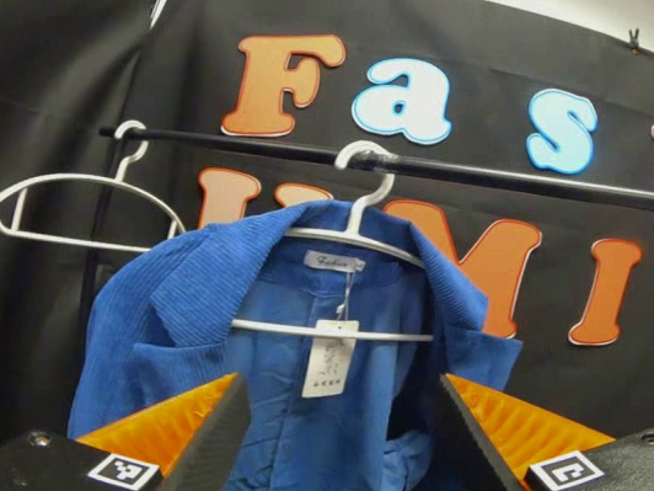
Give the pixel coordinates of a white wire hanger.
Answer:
[350,233]

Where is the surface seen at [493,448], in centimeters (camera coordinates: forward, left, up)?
(9.0, -4.4, -6.7)

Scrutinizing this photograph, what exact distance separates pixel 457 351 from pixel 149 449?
31.8 centimetres

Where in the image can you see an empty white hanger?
[74, 208]

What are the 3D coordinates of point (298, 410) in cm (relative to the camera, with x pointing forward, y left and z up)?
(37.5, 3.2, -19.5)

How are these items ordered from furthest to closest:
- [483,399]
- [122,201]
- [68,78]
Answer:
[122,201], [68,78], [483,399]

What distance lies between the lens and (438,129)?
794 mm

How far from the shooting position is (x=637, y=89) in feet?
2.341

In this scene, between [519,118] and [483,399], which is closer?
[483,399]

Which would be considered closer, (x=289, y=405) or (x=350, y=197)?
(x=289, y=405)

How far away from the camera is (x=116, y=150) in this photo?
1.525ft

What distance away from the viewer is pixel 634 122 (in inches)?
28.29

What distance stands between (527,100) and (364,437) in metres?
0.837

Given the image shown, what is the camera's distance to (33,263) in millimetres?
737

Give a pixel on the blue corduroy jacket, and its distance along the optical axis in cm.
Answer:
(289, 394), 37.1 cm

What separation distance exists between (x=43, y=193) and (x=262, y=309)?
70.3 centimetres

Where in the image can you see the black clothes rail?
(548, 185)

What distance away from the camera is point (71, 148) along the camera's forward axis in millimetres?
757

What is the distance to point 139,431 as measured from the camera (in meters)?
0.100

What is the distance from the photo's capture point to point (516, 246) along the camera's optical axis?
30.69 inches

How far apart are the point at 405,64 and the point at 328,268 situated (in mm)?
684
